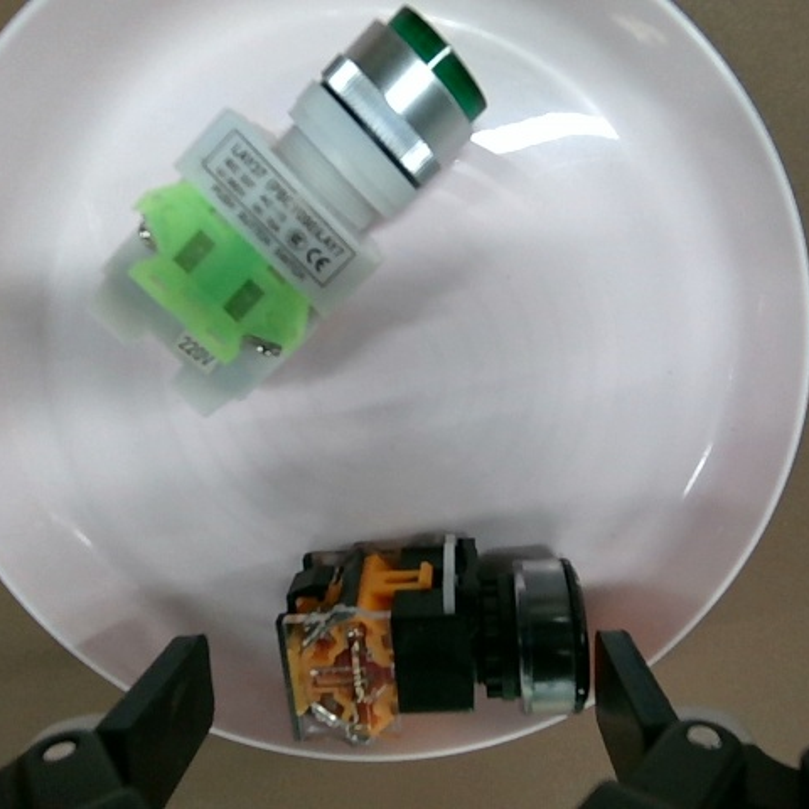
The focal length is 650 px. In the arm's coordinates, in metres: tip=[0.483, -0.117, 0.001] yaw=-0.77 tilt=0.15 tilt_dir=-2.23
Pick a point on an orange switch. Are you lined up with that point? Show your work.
Orange switch: pixel (435, 639)
Spot straight below the gripper: (402, 644)
Error right in the picture: about 0.007 m
Error up in the picture: about 0.015 m
Picture right, in the arm's axes = (cos(yaw), sin(yaw)) = (cos(-0.77), sin(-0.77)) = (0.718, -0.696)
Picture up, in the arm's axes = (-sin(yaw), cos(yaw)) = (0.696, 0.718)
Move = error right * picture right + error up * picture up = 0.007 * (0.718, -0.696) + 0.015 * (0.696, 0.718) = (0.015, 0.006) m
Target = tip + move = (0.483, -0.117) + (0.015, 0.006) = (0.498, -0.111) m
Length of the move = sqrt(0.015^2 + 0.006^2) = 0.016 m
Lined up (within 0.02 m)? 0.016 < 0.02, so yes
